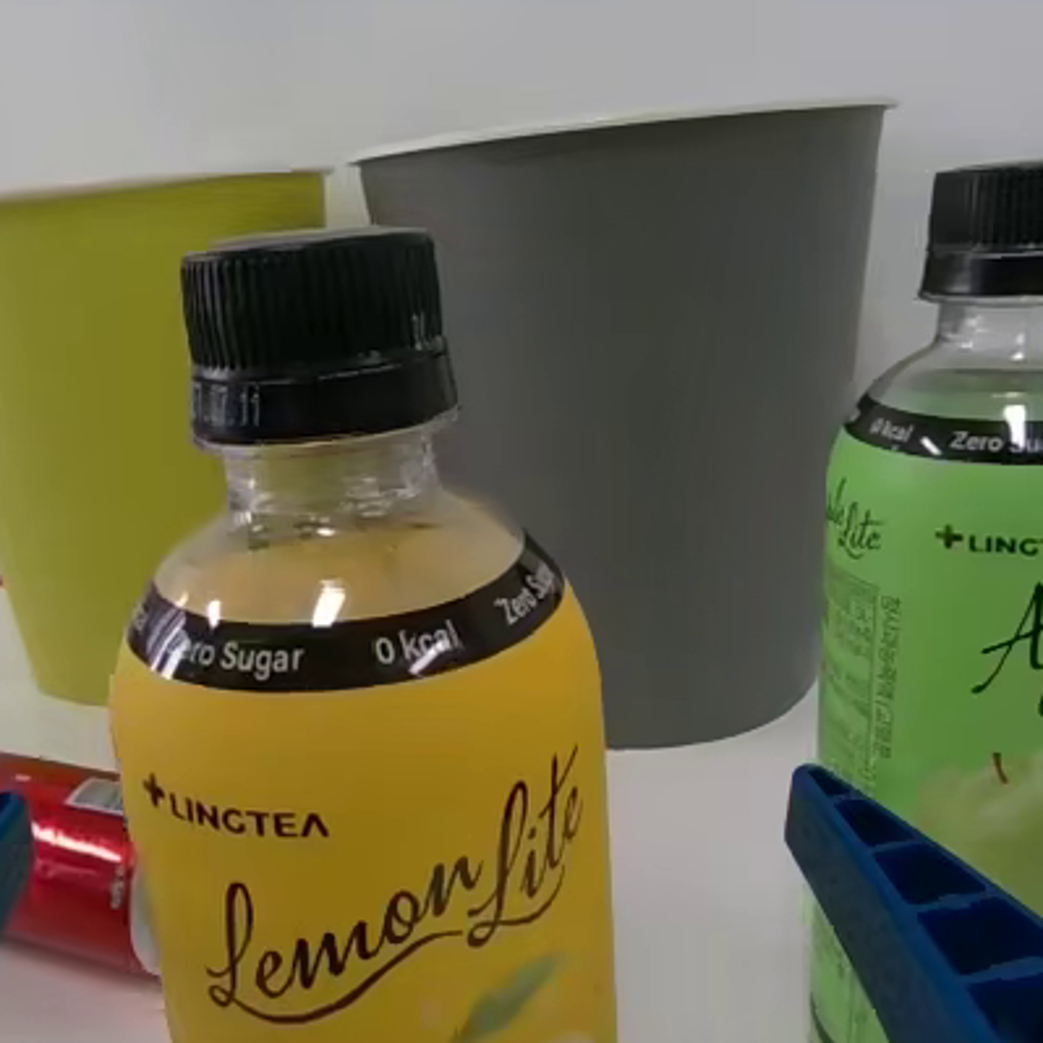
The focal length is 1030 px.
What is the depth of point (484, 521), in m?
0.124
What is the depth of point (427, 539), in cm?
11.5
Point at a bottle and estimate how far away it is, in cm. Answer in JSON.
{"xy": [364, 801], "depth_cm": 10.5}
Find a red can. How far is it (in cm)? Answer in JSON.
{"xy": [87, 882], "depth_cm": 28.6}
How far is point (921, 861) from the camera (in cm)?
12.0
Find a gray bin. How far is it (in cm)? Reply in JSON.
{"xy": [665, 364], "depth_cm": 34.1}
